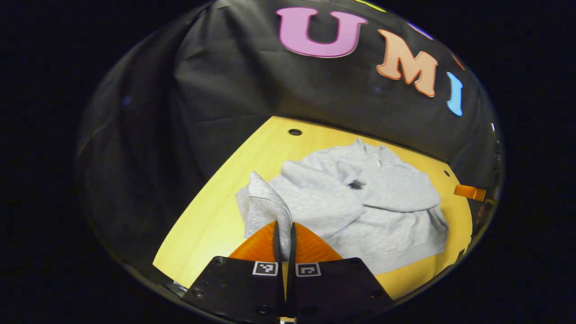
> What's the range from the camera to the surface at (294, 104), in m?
0.513 meters
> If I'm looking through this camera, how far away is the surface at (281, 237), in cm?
11.2 centimeters
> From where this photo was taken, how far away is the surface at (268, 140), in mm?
436 millimeters
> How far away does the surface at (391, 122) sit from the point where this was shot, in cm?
42.9 centimeters
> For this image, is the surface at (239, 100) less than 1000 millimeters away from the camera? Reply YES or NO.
YES
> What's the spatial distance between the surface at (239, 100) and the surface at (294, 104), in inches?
8.6 inches
